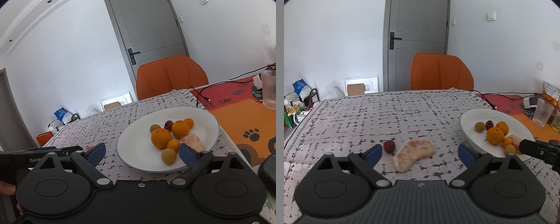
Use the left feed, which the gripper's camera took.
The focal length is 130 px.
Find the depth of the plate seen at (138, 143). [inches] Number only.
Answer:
11.2
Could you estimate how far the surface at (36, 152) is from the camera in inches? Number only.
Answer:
5.0
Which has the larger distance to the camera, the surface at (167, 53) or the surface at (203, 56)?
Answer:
surface at (167, 53)
